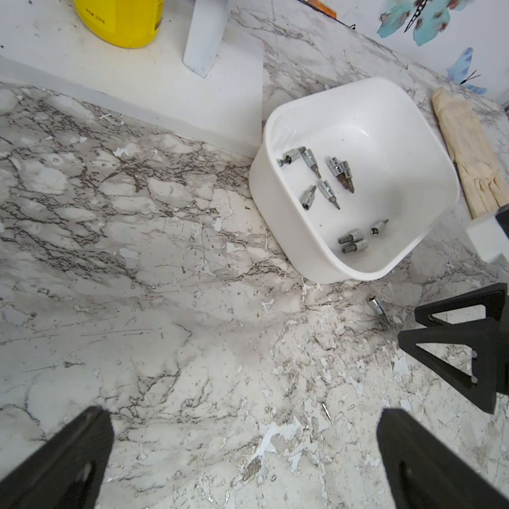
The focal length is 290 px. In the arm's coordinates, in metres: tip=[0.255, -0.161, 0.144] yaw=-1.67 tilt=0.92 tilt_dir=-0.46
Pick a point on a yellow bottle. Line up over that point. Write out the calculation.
Yellow bottle: at (125, 22)
Going straight down, the gripper lands at: (167, 398)
Gap right in the picture ≈ -0.069 m
Gap up in the picture ≈ 0.270 m
Picture right, in the arm's axes = (cos(yaw), sin(yaw)) = (cos(-1.67), sin(-1.67)) = (-0.099, -0.995)
Picture up, in the arm's axes = (-sin(yaw), cos(yaw)) = (0.995, -0.099)
Move = gap right × picture right + gap up × picture up = -0.069 × (-0.099, -0.995) + 0.270 × (0.995, -0.099) = (0.275, 0.042) m
Goal = tip + move = (0.255, -0.161) + (0.275, 0.042) = (0.530, -0.119) m
Distance to move = √(0.275² + 0.042²) = 0.278 m
Lined up already (within 0.02 m)? 0.278 ≥ 0.02, so no
